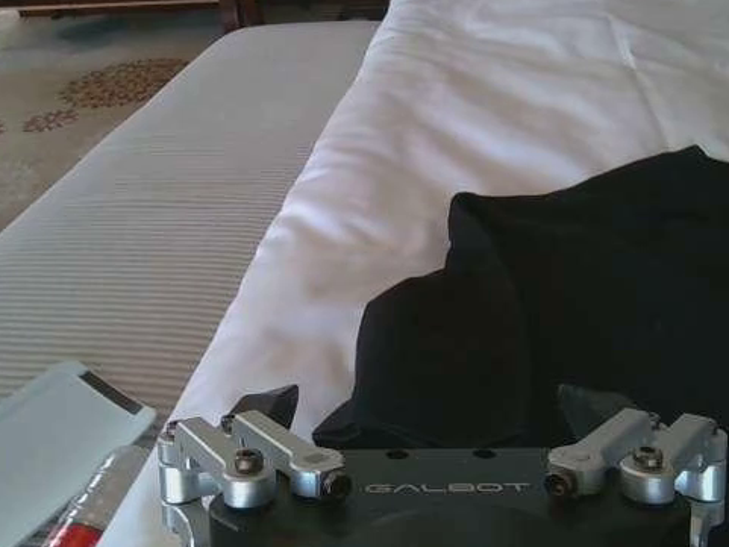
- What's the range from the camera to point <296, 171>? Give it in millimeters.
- Approx. 845 millimeters.
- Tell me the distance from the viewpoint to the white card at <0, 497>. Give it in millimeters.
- Approx. 460 millimeters.
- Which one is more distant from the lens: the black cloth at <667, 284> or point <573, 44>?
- Point <573, 44>.
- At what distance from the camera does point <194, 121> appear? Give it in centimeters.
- Approx. 102.7 centimeters.
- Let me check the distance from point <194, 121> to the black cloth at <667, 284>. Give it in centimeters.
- Approx. 88.9 centimeters.
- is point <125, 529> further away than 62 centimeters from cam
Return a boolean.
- False
